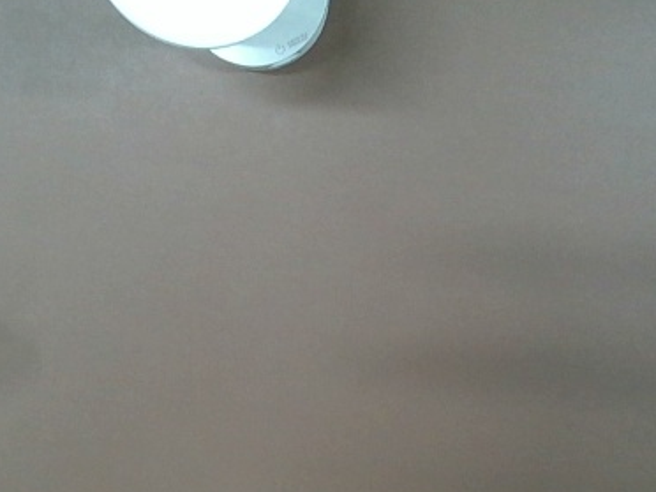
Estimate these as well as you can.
Guess how far pixel 651,147 is from the lens.
A) 434.6 cm
B) 60.6 cm
C) 116.9 cm
D) 225.4 cm
Answer: B) 60.6 cm
Guess how far pixel 231,134 is from the lens.
A) 60.8 cm
B) 31.3 cm
Answer: A) 60.8 cm
Guess how far pixel 305,7 is from the lens.
A) 82.0 cm
B) 55.7 cm
Answer: B) 55.7 cm
Guess how far pixel 628,249 is from the lens.
A) 34.4 cm
B) 62.0 cm
C) 111.6 cm
Answer: B) 62.0 cm
Guess how far pixel 348,131 is from the lens.
A) 60.7 cm
B) 130.3 cm
Answer: A) 60.7 cm
Guess how far pixel 596,92 is from the lens.
A) 39.7 cm
B) 90.4 cm
C) 136.4 cm
D) 59.9 cm
Answer: D) 59.9 cm
